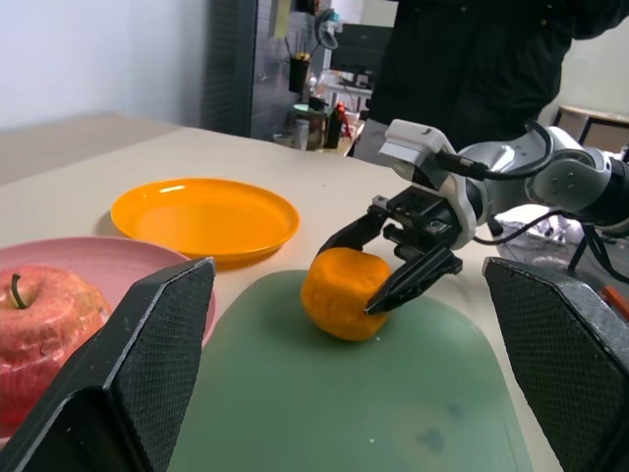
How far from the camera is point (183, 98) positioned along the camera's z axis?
117.7 cm

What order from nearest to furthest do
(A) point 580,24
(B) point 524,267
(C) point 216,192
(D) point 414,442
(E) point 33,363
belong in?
(B) point 524,267
(E) point 33,363
(D) point 414,442
(C) point 216,192
(A) point 580,24

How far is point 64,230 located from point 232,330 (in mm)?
226

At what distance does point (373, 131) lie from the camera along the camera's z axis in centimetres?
90.6

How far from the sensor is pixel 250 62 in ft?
3.82

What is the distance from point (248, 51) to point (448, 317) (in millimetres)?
1079

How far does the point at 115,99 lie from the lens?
899 mm

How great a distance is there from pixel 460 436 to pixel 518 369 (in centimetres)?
17.9

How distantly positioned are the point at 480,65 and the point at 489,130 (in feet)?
0.47

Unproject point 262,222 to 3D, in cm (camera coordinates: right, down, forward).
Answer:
(-6.0, -1.8, 46.1)

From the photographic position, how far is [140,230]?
396 millimetres

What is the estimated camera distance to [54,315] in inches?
7.55

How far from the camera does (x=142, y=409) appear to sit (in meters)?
0.06

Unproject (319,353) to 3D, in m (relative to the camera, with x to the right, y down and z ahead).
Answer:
(0.004, 0.082, 0.276)

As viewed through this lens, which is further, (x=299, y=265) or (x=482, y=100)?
(x=482, y=100)

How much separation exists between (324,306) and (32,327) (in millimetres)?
167

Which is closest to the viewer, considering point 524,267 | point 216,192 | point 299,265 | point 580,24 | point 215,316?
point 524,267

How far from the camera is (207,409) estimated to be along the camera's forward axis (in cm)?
22.3

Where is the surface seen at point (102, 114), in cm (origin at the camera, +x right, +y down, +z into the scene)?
(-47.3, -27.8, 86.1)

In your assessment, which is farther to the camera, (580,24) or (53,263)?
(580,24)

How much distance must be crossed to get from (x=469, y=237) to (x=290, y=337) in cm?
16.3

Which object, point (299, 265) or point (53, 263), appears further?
point (299, 265)

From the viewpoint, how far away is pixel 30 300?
199mm
